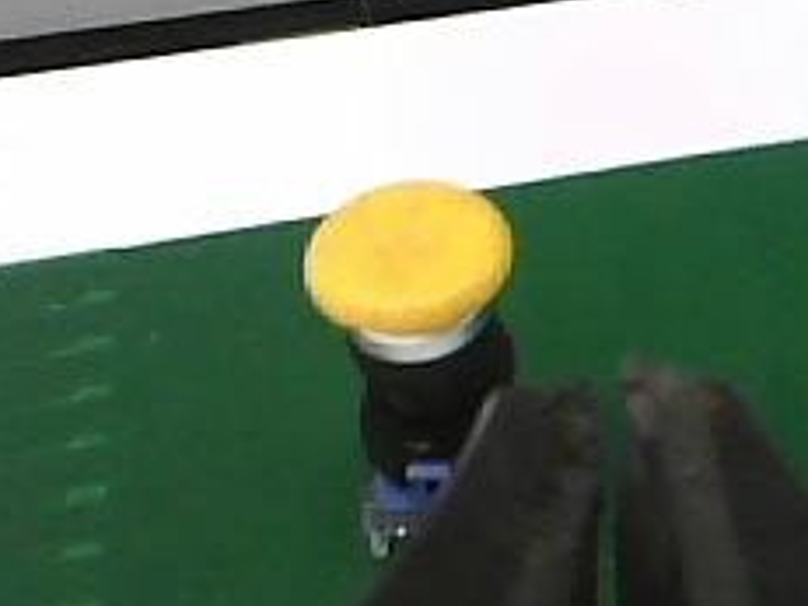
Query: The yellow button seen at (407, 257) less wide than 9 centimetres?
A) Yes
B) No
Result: A)
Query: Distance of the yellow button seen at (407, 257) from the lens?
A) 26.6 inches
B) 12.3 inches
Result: B)
